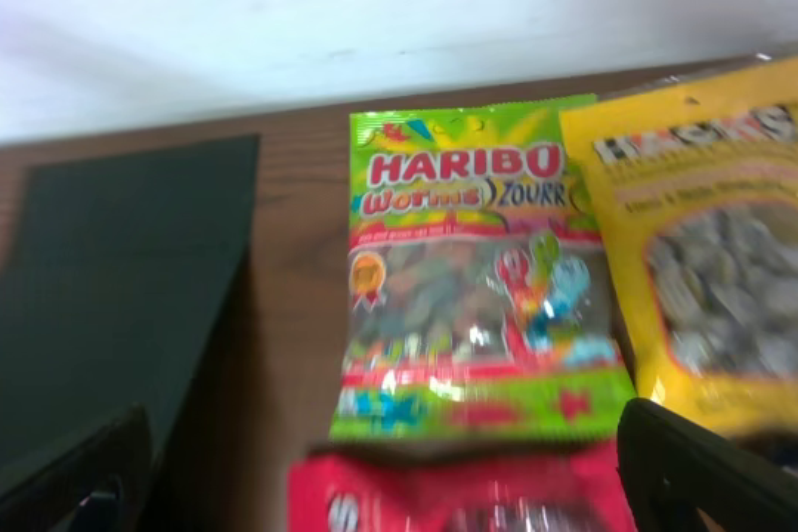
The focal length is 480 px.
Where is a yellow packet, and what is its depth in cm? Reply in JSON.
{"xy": [698, 152], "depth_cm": 22.4}
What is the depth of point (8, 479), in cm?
6.3
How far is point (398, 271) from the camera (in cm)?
25.4
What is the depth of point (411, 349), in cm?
23.8
